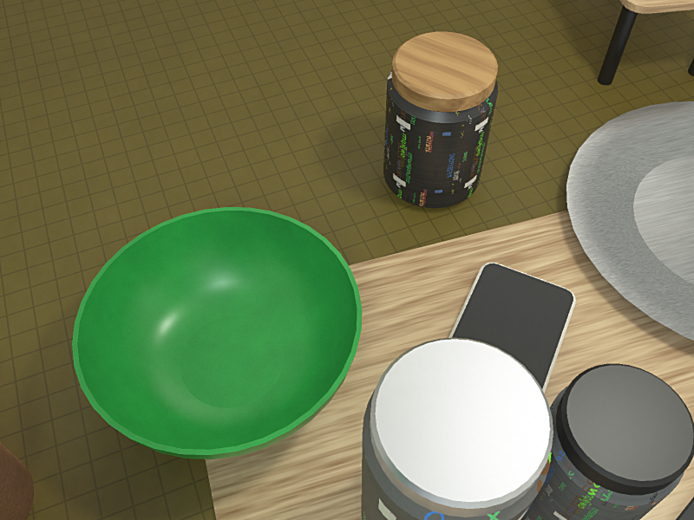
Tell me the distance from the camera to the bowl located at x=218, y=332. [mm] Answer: 470
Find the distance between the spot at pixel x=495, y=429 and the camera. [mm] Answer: 279
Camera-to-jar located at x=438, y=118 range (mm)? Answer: 463
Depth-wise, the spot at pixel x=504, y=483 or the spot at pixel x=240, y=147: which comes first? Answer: spot at pixel x=504, y=483
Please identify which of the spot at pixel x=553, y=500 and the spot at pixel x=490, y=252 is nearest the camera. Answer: spot at pixel x=553, y=500
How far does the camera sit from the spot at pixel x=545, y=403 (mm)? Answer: 285
